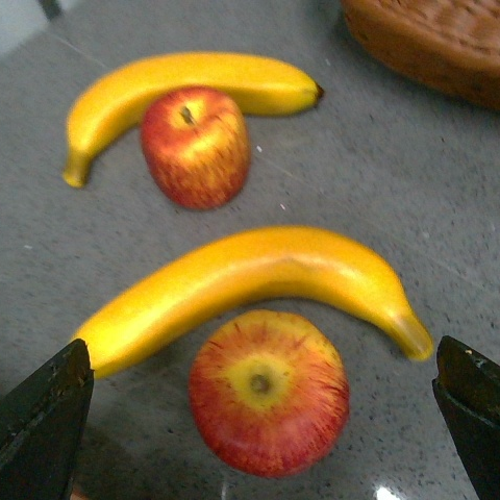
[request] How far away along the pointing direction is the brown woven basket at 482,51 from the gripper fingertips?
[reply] 19.6 centimetres
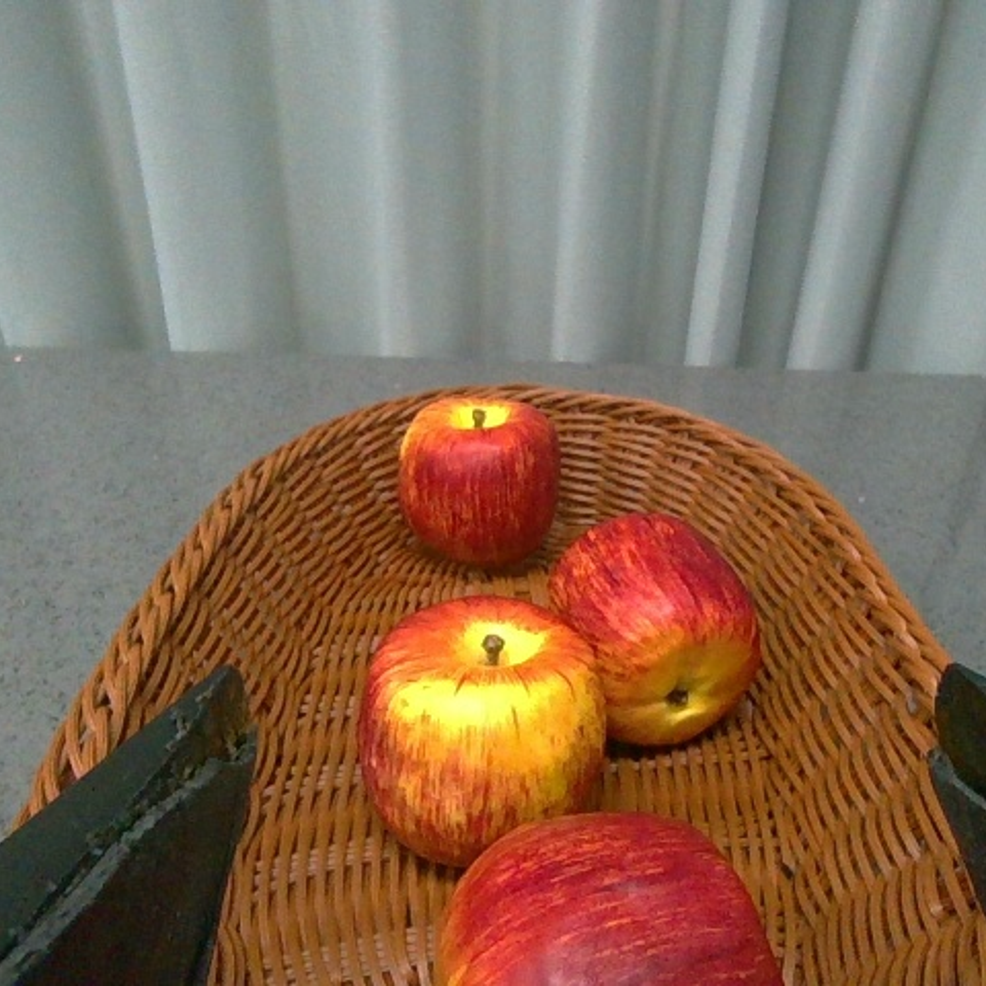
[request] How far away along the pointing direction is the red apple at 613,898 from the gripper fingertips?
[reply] 2.0 centimetres
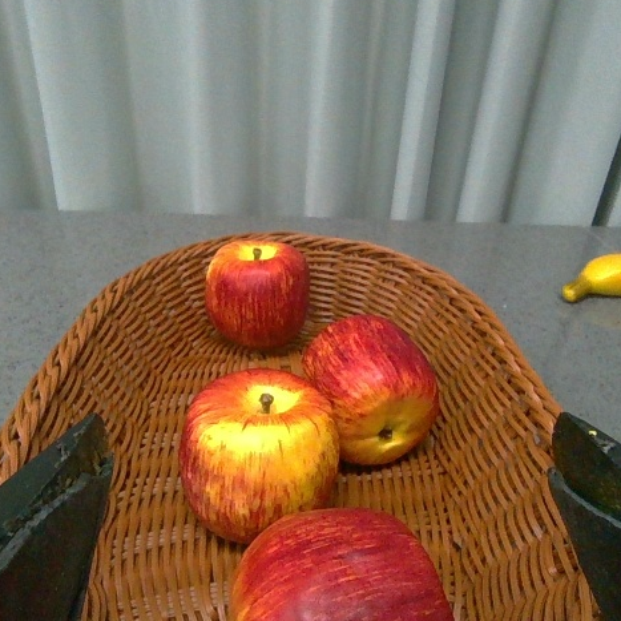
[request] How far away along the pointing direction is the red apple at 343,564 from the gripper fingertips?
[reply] 2.0 centimetres
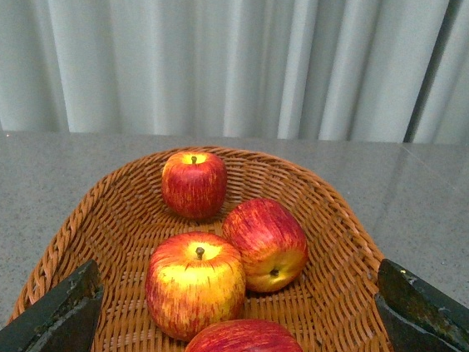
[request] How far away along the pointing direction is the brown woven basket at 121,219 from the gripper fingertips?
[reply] 19.8 centimetres
